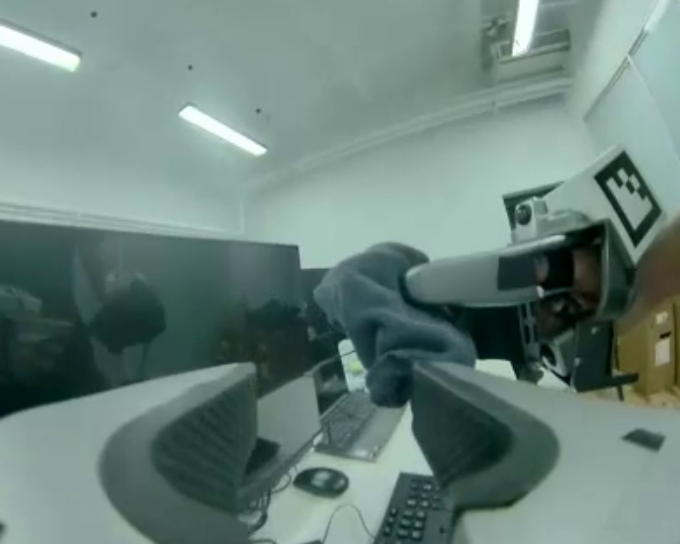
<question>Let me know the depth of the mouse at (318, 480). (in centimetres)</question>
<answer>49cm.</answer>
<question>What's the depth to the spot at pixel (122, 328)? (in centimetres)</question>
<answer>21cm.</answer>
<question>how far is it the spot at pixel (419, 121) to the mouse at (318, 480)
(in centimetres)</question>
<answer>374cm.</answer>
<question>what is distance of the spot at pixel (501, 89) to the camera
(in centimetres)</question>
<answer>260cm.</answer>
<question>Estimate depth: the spot at pixel (473, 145). (in centimetres)</question>
<answer>299cm.</answer>
<question>the depth at the spot at pixel (551, 75)? (in centimetres)</question>
<answer>231cm.</answer>
<question>Estimate how far from the lens the spot at pixel (408, 119) is. (in centimetres)</question>
<answer>319cm.</answer>
<question>The spot at pixel (251, 126) is how far from the camera? (in centimetres)</question>
<answer>300cm.</answer>
